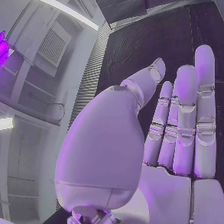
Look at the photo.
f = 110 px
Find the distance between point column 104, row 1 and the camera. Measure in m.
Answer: ~1.069 m.
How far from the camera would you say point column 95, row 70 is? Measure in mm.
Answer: ~1360 mm.
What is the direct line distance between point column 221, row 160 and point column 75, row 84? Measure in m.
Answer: ~1.843 m.
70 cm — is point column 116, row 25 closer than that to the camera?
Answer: No.
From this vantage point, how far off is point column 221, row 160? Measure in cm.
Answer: ~35.0 cm.
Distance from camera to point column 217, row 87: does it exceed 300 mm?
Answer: Yes.
